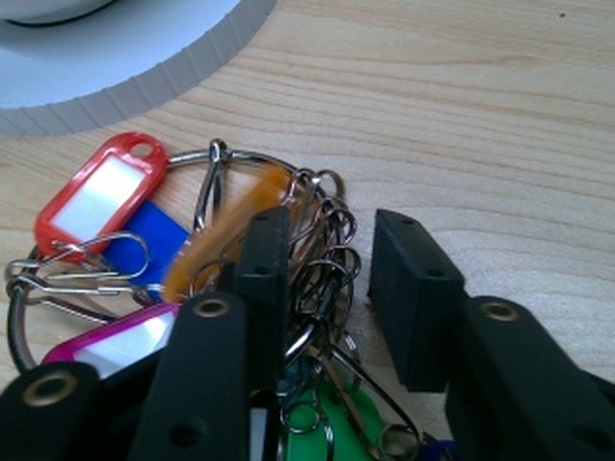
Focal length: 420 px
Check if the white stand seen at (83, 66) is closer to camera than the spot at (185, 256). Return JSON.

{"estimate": false}

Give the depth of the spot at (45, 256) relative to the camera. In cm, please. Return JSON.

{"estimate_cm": 12.1}

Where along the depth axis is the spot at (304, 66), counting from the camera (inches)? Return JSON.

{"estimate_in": 5.9}

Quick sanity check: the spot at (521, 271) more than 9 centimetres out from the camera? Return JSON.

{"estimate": true}

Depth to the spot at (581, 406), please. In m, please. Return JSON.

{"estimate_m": 0.050}

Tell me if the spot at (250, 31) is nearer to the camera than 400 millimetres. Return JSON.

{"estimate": true}

